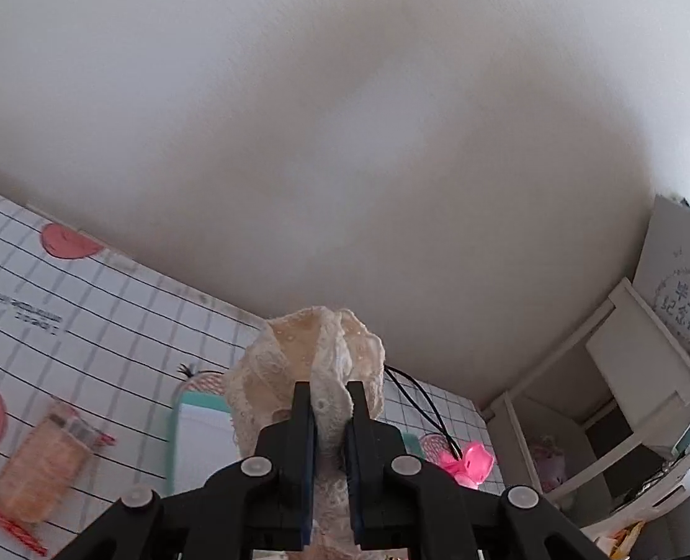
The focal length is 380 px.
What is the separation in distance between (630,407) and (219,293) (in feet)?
1.805

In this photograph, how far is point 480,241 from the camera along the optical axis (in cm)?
43.1

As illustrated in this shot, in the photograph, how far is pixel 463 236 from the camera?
0.425m

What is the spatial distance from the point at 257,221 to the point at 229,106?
0.125 m

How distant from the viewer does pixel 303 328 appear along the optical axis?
120 millimetres

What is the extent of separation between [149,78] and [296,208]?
20.3 cm

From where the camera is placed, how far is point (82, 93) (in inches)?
11.09

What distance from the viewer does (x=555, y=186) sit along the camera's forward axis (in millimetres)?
392

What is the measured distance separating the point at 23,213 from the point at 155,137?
15.8 centimetres

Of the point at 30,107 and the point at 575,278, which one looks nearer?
the point at 30,107

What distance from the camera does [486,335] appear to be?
1.701 feet

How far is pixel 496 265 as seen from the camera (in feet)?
1.480

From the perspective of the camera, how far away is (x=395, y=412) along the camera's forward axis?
1.326 feet

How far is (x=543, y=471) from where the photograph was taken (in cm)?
49.1

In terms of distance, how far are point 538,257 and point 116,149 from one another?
508 millimetres

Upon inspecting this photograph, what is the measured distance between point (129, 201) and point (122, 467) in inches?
10.90

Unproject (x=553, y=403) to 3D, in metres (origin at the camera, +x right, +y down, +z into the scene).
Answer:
(0.404, 0.232, 0.629)

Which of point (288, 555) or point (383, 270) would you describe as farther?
point (383, 270)

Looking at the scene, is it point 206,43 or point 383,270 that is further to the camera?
point 383,270

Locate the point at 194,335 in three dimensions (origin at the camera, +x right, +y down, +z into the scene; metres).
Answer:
(-0.134, 0.049, 0.319)

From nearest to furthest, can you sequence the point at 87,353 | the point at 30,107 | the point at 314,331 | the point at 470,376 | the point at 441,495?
1. the point at 441,495
2. the point at 314,331
3. the point at 87,353
4. the point at 30,107
5. the point at 470,376

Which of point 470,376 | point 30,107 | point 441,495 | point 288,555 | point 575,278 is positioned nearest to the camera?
point 441,495

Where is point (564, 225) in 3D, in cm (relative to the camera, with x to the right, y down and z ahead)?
(27.9, -7.1, 42.2)
